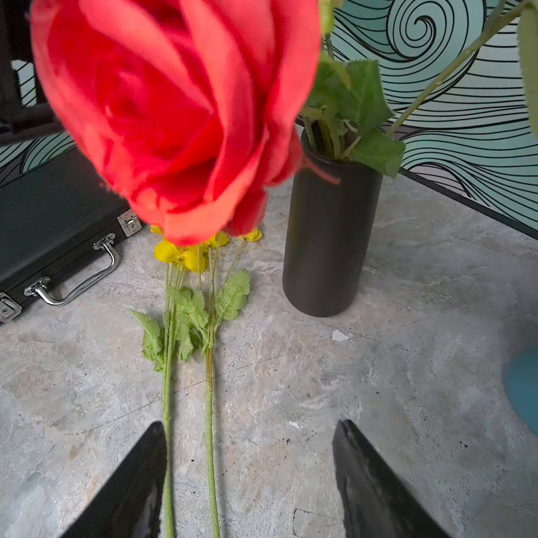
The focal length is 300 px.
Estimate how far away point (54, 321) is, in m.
0.420
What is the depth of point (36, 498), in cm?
30.4
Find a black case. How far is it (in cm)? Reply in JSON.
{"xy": [23, 234], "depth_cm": 42.9}
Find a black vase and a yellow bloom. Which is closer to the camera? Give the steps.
Black vase: at (331, 219), depth ≈ 27.8 cm
Yellow bloom: at (166, 253), depth ≈ 43.3 cm
Compare the depths: 27.8 < 43.3
Closer to the camera: black vase
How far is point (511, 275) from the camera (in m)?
0.413
